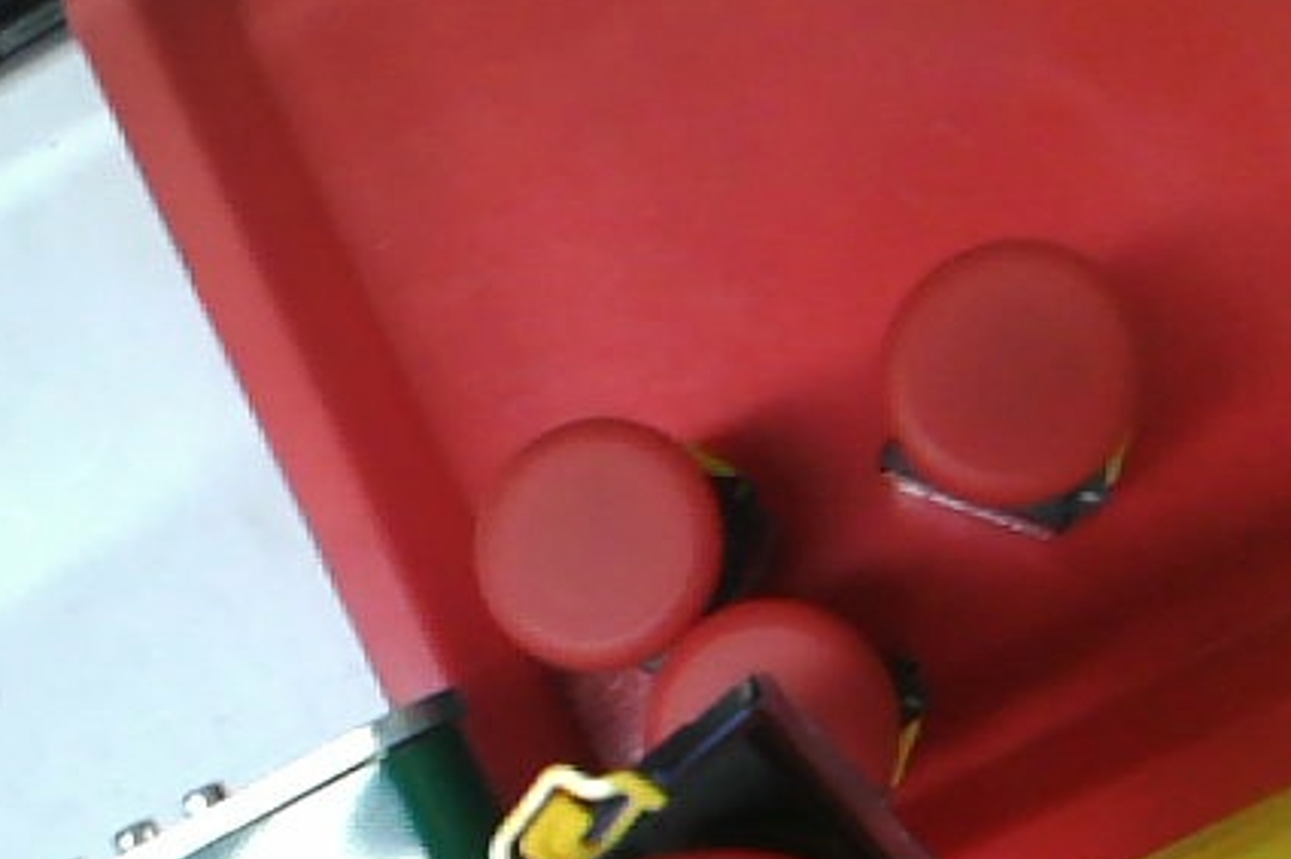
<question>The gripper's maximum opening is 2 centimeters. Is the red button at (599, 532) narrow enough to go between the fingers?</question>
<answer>No.</answer>
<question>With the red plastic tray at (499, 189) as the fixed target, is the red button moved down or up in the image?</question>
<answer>up</answer>
